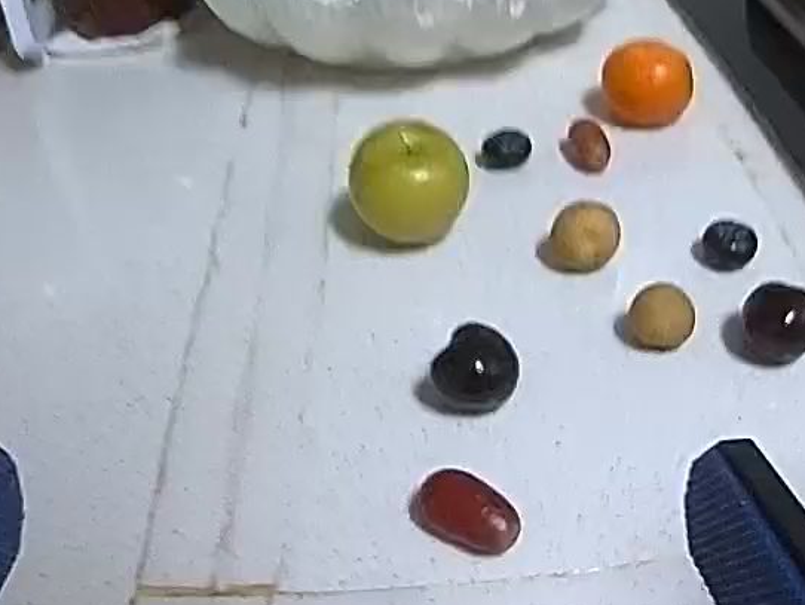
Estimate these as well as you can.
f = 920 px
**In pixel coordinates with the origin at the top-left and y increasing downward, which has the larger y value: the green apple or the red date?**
the red date

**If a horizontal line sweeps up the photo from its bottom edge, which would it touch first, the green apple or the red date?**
the red date

